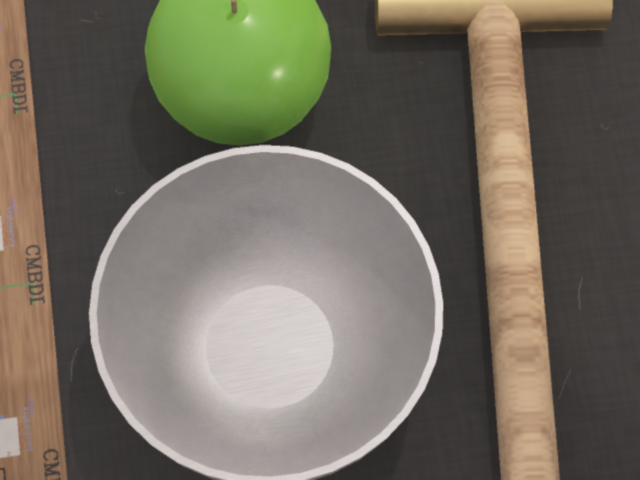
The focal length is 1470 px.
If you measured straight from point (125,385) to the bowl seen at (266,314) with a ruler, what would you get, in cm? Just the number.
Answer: 7.9
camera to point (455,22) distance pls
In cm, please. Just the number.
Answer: 69.3
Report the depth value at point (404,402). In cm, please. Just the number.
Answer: 60.2
